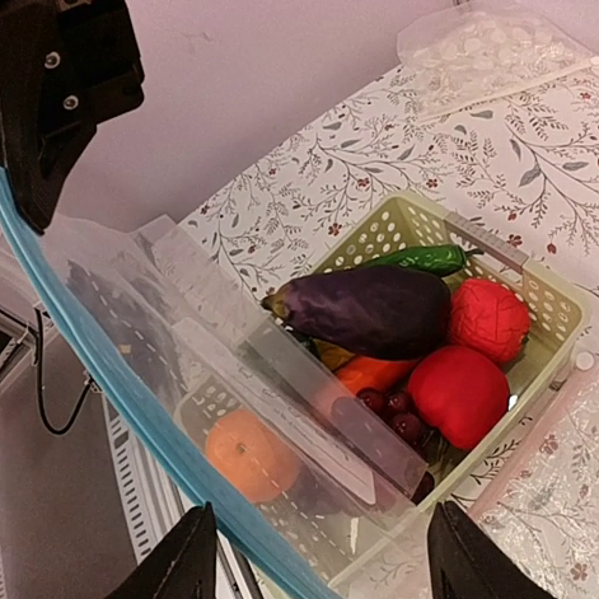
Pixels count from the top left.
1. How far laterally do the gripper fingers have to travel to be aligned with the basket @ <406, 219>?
Right 0.085 m
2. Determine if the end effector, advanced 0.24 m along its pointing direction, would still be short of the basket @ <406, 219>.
Yes
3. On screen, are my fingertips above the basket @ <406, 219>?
No
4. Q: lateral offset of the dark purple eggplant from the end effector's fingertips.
Right 0.049 m
